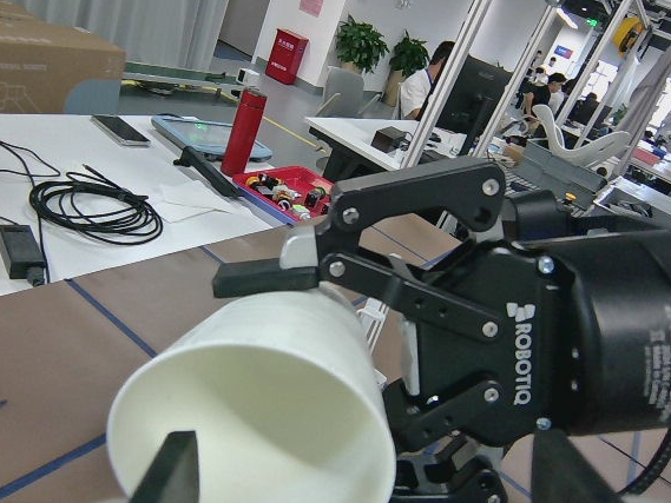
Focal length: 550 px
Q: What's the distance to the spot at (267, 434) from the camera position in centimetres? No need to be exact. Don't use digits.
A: nineteen centimetres
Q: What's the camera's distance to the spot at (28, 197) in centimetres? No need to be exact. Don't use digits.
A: ninety-five centimetres
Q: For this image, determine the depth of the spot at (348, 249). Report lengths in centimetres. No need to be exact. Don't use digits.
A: twenty centimetres
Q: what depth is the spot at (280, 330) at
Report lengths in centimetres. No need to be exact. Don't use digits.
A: sixteen centimetres
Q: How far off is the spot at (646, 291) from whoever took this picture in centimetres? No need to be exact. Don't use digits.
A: nineteen centimetres
